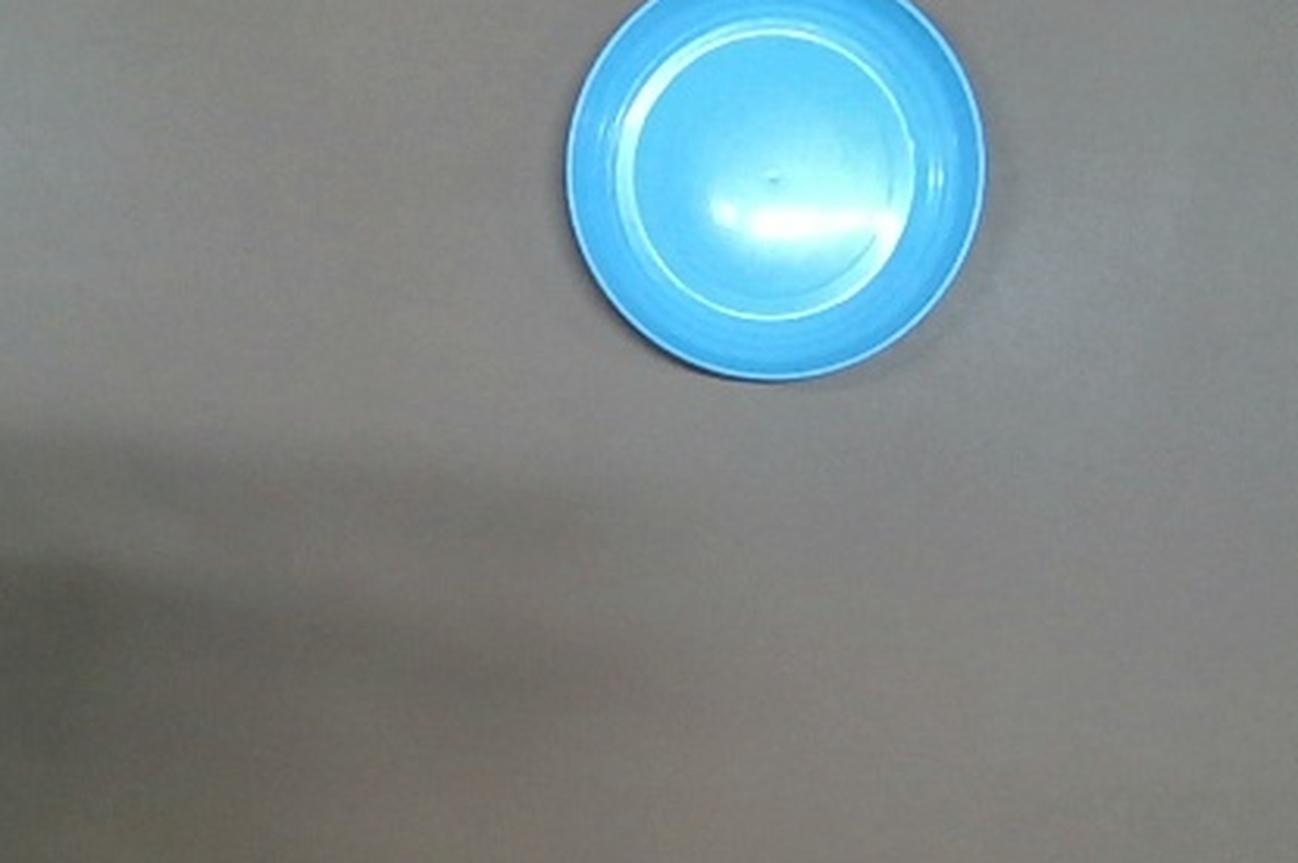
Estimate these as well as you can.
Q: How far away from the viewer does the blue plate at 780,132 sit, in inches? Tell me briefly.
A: From the lens, the blue plate at 780,132 is about 23.1 inches away.
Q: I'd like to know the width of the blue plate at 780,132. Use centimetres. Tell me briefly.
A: The span of the blue plate at 780,132 from edge to edge is 19.8 centimetres.
